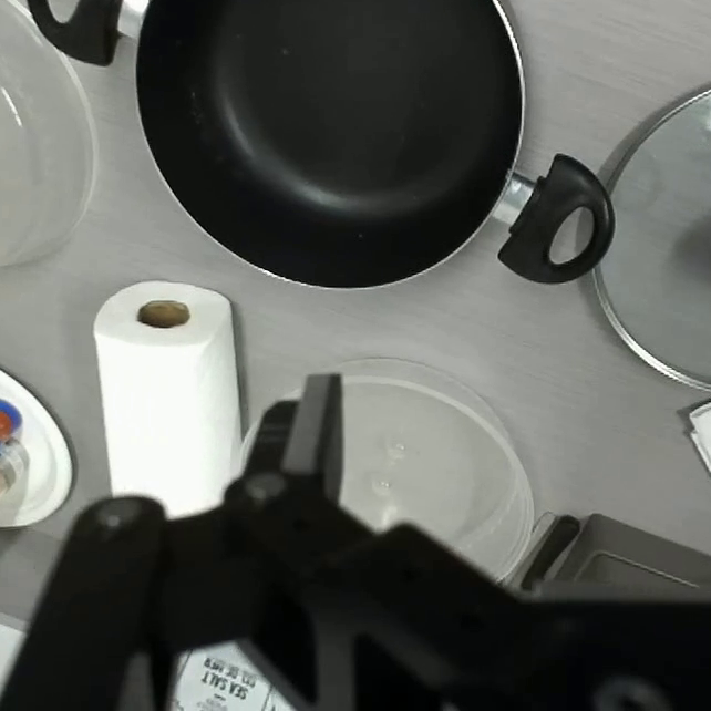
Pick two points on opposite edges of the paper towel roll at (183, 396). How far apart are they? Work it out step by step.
True size ≈ 11.6 cm
Edges: (102, 404), (241, 392)
Size in pixels = √((241 − 102)² + (404 − 392)²) = 140 px
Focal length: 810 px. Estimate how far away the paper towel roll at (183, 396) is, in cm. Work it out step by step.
Distance = focal length × true size ÷ size in pixels = 810 × 11.6 ÷ 140 = 67.1 cm
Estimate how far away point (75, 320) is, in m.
0.756
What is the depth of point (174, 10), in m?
0.508
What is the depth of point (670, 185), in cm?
59.0
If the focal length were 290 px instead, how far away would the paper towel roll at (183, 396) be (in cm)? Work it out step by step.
Distance = focal length × true size ÷ size in pixels = 290 × 11.6 ÷ 140 = 24.0 cm
